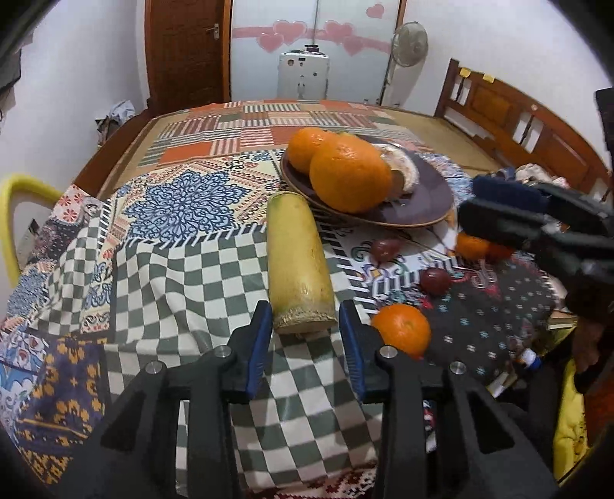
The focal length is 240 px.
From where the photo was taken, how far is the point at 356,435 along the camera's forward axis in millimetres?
97

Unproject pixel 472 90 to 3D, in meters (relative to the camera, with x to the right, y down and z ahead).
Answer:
(1.087, -1.034, 0.999)

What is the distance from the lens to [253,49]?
1.402 m

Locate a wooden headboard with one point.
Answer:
(518,115)

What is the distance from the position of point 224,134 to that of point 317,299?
2.754ft

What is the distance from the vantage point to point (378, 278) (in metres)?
0.174

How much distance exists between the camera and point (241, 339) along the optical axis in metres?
0.086

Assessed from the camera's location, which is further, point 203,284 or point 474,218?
point 203,284

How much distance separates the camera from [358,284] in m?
0.170

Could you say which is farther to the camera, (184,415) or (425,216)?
(425,216)

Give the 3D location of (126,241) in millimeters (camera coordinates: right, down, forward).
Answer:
(-162, -6, 165)

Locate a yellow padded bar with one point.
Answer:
(5, 214)

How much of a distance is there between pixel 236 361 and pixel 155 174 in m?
0.298

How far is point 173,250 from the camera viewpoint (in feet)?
0.589

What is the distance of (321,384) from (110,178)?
2.783 feet

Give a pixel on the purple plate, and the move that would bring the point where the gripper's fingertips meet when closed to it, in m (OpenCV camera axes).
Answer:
[426, 191], offset (0.137, -0.099, 0.113)

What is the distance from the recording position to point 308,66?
1.332 meters

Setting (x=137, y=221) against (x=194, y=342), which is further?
(x=137, y=221)

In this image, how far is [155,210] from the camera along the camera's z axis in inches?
8.32

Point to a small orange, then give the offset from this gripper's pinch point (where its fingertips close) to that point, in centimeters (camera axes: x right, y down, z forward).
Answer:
[403,331], offset (5.1, 1.0, -1.7)

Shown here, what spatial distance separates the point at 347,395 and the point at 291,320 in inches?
2.22
